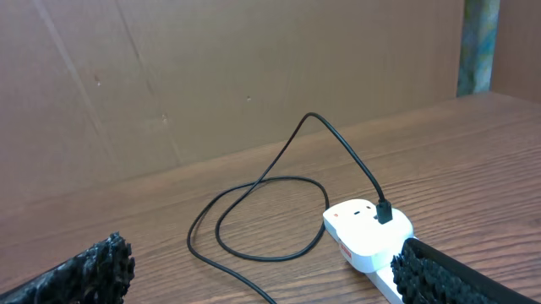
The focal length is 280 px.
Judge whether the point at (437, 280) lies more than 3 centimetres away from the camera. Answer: Yep
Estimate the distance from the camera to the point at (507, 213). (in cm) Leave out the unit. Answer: 30.8
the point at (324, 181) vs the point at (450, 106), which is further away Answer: point at (450, 106)
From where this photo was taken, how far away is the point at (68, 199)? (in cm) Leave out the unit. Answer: 61.8
